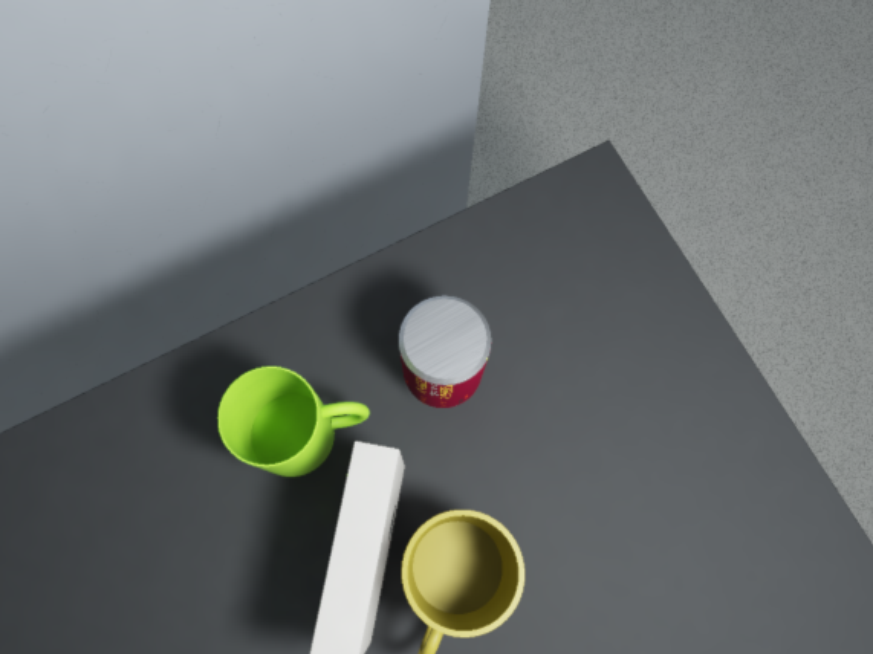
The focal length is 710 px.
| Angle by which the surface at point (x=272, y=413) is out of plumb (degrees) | 89 |
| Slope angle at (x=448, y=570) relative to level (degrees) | 0 |
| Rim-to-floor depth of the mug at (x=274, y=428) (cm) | 9.8 |
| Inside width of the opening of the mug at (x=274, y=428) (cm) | 7.7 |
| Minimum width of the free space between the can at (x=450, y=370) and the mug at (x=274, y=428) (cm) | 4.3 |
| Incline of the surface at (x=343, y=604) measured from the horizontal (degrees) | 0 |
